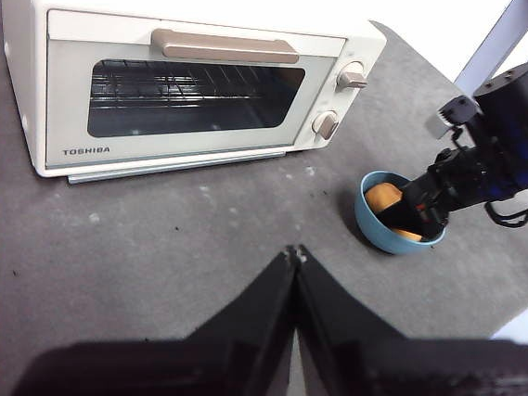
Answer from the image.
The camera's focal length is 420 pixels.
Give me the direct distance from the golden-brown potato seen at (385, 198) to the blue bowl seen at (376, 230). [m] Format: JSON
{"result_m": 0.049}
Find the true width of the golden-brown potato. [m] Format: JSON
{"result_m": 0.046}
